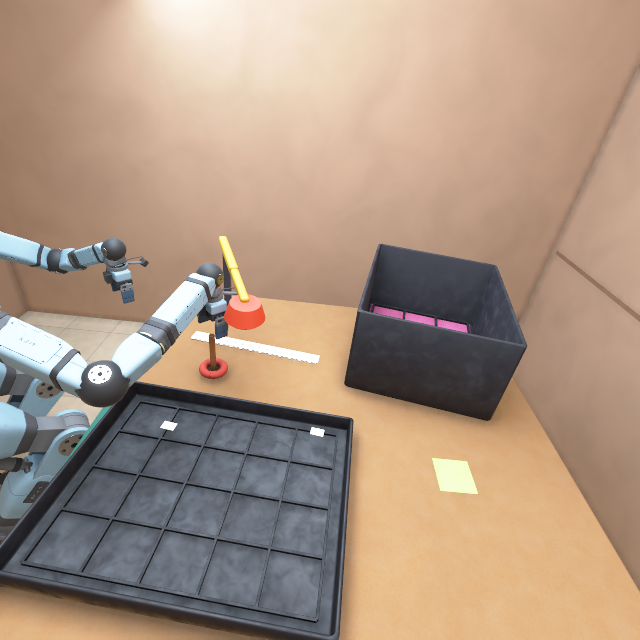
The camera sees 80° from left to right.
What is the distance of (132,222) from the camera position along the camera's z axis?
2294mm

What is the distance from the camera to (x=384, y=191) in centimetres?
215.0

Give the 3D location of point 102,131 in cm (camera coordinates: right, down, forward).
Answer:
(-116.1, -100.6, 202.6)

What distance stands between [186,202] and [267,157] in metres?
0.553

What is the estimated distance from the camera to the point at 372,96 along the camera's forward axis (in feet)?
6.235

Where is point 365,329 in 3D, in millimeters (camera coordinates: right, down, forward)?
(136, 28, 1133)

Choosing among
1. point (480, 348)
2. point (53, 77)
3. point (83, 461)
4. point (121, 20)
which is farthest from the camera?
point (53, 77)

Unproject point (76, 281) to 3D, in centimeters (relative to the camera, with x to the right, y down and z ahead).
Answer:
(-162.2, -25.7, 252.8)

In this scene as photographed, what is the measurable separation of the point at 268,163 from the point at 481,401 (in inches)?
64.59

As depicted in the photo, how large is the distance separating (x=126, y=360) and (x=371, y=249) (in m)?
1.754

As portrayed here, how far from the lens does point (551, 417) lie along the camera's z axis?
2161mm

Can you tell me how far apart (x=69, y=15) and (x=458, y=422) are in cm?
242.7

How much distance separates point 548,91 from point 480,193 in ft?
1.770

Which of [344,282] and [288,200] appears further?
[344,282]

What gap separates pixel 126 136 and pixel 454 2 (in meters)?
1.729

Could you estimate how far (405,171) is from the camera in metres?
2.088

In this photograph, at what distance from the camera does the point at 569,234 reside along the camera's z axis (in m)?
2.169

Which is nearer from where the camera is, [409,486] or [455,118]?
[409,486]

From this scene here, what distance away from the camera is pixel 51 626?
26.50 inches

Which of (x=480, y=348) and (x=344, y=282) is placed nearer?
(x=480, y=348)

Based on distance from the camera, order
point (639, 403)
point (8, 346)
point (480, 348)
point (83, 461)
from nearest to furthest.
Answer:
point (8, 346)
point (83, 461)
point (480, 348)
point (639, 403)

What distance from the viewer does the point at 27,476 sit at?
4.192 feet

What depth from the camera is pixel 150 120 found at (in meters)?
1.990
